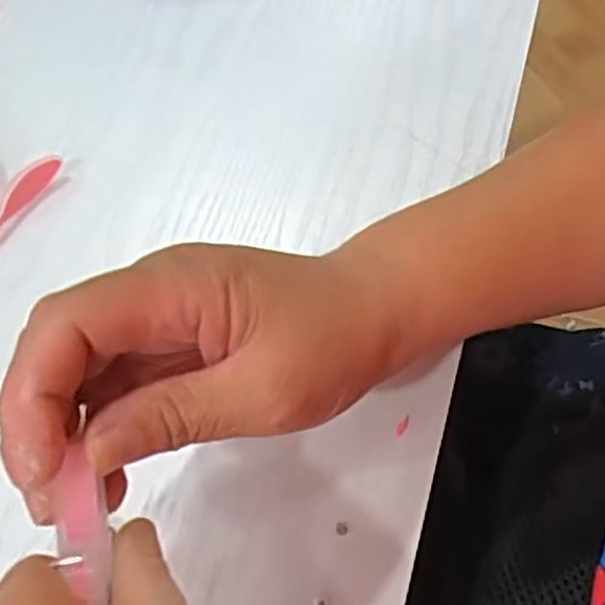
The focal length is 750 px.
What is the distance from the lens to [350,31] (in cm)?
39.8

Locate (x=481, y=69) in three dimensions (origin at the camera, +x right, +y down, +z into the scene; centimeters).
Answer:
(9.3, -12.0, 37.4)

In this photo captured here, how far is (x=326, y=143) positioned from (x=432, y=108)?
2.23 inches

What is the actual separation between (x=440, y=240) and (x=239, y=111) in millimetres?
158

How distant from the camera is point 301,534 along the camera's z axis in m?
0.289

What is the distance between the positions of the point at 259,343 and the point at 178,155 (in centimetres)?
18.4

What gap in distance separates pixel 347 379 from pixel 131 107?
0.223 m

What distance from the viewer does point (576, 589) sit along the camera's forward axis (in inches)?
11.93

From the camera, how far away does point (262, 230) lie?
34.7cm

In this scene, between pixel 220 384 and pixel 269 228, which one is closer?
pixel 220 384

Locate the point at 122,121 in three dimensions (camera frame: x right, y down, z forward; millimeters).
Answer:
(-90, -92, 383)

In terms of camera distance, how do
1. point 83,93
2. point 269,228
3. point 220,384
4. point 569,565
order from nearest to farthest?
point 220,384 < point 569,565 < point 269,228 < point 83,93

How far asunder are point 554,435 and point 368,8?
0.247 m

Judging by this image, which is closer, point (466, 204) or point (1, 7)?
point (466, 204)

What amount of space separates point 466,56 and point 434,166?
0.237ft

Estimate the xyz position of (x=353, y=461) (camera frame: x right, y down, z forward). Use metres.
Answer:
(0.021, 0.062, 0.297)

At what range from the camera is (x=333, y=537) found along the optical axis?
28.7cm

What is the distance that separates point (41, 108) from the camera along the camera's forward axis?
38.6 centimetres

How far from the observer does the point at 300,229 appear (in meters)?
0.345

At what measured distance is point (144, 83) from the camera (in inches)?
15.46

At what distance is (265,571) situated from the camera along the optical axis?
0.283 metres

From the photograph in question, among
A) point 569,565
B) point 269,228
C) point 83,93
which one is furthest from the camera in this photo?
point 83,93
